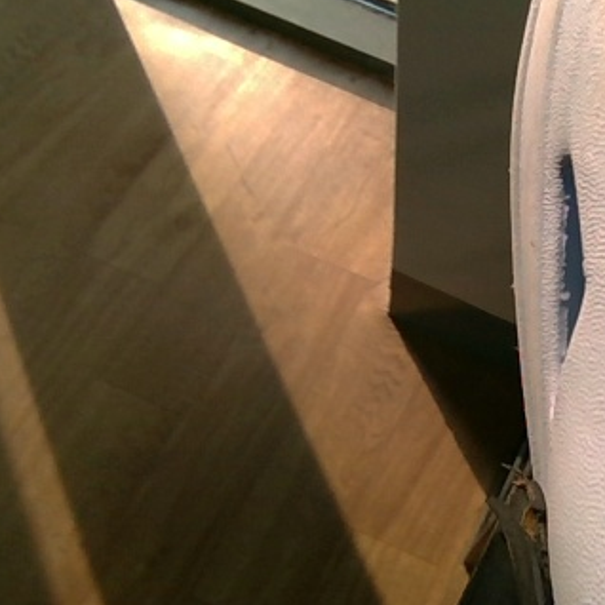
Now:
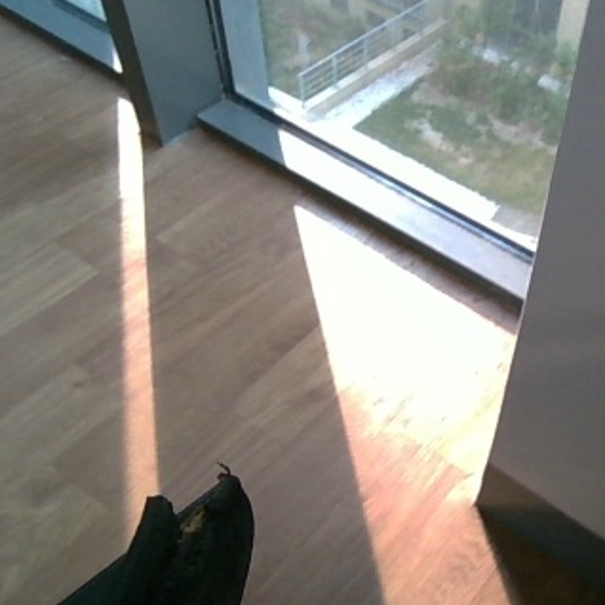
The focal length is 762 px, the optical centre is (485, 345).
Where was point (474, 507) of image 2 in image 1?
[388, 317]
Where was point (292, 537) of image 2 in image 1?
[189, 384]
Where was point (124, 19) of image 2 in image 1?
out of view
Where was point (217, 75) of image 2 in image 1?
out of view
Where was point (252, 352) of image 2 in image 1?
[96, 182]
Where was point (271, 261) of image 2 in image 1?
[94, 66]
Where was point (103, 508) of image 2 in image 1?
out of view
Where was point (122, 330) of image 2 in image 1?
out of view
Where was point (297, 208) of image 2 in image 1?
out of view
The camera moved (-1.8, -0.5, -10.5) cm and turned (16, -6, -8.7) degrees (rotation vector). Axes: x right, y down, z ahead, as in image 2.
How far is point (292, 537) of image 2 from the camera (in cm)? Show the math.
In image 1: (189, 384)
Lens distortion: small
With the camera's turn undone = (189, 384) rotated by (-16, 6, 8.7) degrees = (248, 559)
Shift in x = 248 - 292 = -44 px
Pixels from centre = 248 - 485 = -237 px
Depth = (focal length × move right - pixels from centre × move ahead) / shift = (762 × (-1.8) - (-237) × (-10.5)) / (-44) = (-1371.6 - 2488.5) / (-44) = -3860.1 / (-44) = 87.7 cm
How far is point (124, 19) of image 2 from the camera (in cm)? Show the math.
In image 1: out of view, so can't triangulate
Depth by eye ≈ 111.0 cm
